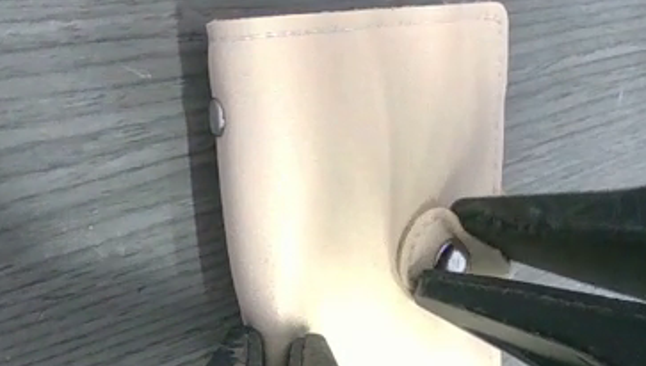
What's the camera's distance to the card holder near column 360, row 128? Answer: 147 mm
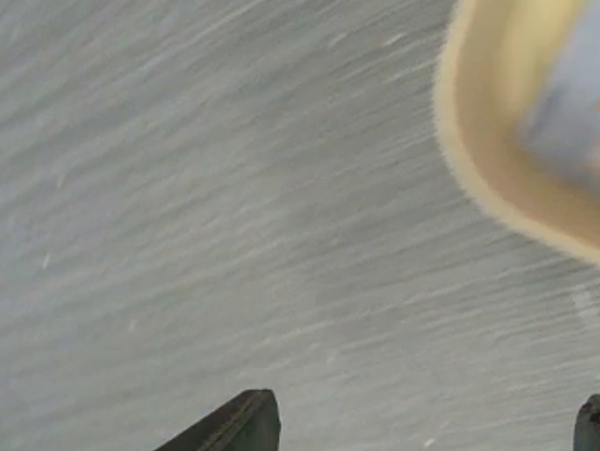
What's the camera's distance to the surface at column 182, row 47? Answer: 317 mm
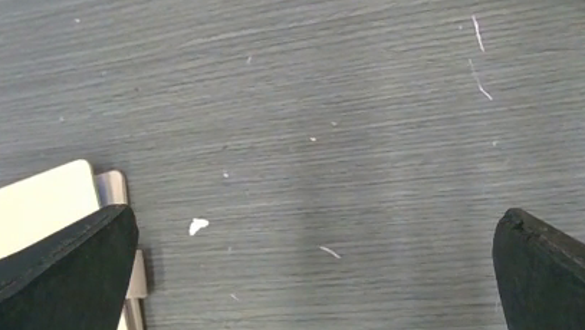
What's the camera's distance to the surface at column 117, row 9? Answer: 323 mm
